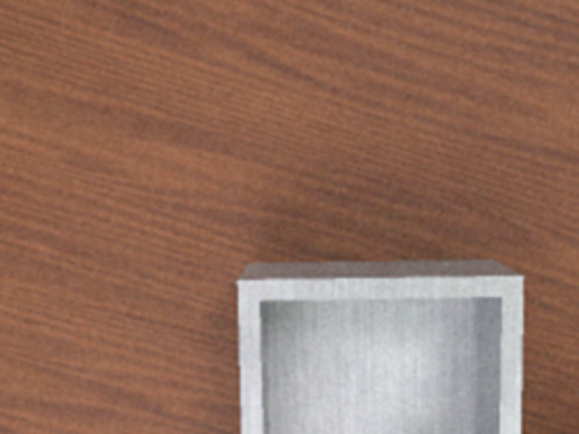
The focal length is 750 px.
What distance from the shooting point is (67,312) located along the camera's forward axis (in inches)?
9.67

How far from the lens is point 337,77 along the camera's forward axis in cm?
23.8

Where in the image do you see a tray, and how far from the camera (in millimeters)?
(380, 412), 242 millimeters

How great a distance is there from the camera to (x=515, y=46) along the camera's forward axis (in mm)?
235

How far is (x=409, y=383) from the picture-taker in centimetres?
24.1

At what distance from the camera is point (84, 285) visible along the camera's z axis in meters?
0.245

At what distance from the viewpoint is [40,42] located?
0.240 metres
